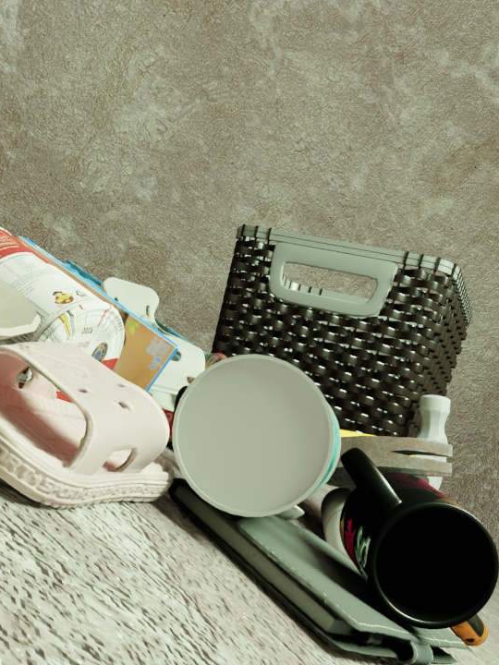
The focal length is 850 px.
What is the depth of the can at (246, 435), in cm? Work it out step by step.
Opposite edges: (171, 435), (340, 436)
Physical span ≈ 11.7 cm
Apparent span = √((340 − 171)² + (436 − 435)²) = 169 px
Distance from the camera = focal length × physical span ÷ apparent span = 850 × 11.7 ÷ 169 = 58.8 cm
